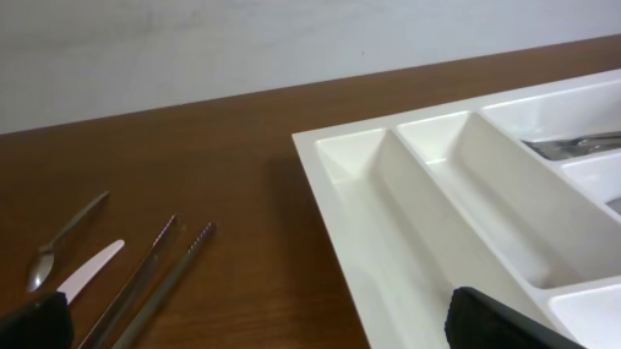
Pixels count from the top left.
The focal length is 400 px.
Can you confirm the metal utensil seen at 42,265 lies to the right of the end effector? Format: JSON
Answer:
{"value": false}
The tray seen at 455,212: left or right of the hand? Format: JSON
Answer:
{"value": "right"}
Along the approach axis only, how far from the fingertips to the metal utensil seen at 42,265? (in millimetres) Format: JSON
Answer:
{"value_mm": 212}
